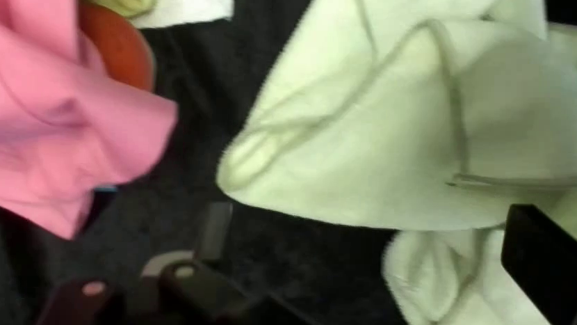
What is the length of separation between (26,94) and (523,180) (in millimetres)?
225

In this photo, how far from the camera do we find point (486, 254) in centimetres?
29.0

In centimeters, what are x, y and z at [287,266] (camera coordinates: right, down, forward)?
(-0.1, 6.6, 32.6)

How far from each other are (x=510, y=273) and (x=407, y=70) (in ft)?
0.482

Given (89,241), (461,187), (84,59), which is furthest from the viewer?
(89,241)

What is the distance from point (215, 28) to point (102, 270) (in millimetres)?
172

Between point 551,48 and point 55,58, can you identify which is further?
point 551,48

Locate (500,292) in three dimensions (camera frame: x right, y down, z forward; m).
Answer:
(0.119, 0.073, 0.292)

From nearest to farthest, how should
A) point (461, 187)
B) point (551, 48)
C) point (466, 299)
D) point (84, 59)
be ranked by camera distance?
point (84, 59)
point (551, 48)
point (461, 187)
point (466, 299)

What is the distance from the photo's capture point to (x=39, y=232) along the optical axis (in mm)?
330

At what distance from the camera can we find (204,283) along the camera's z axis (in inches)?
4.38

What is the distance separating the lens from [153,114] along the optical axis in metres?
0.209

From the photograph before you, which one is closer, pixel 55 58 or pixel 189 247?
pixel 55 58

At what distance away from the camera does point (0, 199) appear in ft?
0.958

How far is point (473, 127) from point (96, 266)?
247 millimetres

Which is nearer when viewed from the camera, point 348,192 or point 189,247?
point 348,192

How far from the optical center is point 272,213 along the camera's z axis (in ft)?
1.055

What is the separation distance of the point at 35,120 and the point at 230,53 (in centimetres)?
13.9

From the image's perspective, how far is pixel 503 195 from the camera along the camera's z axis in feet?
0.906

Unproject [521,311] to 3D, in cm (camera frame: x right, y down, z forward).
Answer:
(13.2, 8.4, 29.5)

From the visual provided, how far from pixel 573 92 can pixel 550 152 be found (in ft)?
0.101

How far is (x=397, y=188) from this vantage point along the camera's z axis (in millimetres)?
291

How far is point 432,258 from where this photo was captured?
0.306 m
